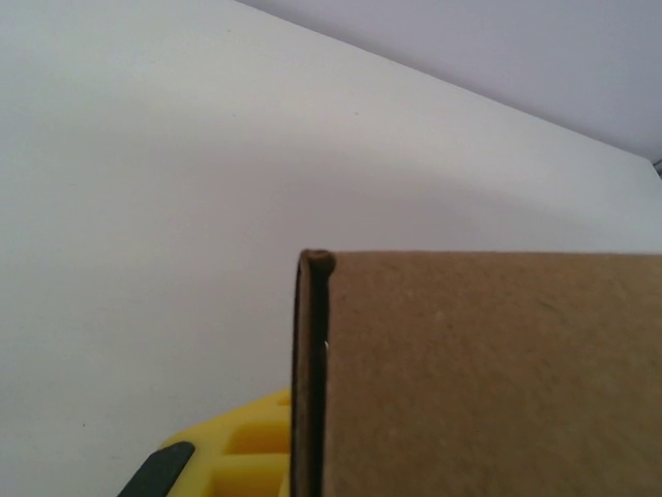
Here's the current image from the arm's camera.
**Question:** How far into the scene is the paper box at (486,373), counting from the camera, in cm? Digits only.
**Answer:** 5.0

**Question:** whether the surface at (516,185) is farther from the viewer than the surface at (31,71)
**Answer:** yep

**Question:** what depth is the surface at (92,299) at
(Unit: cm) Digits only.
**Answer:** 19.9

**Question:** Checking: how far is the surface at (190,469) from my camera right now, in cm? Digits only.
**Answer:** 6.4

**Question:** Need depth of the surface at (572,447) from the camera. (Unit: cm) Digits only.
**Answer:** 4.5

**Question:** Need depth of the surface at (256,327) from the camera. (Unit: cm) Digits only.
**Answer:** 22.7

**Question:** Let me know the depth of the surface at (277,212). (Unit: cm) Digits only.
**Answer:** 27.2

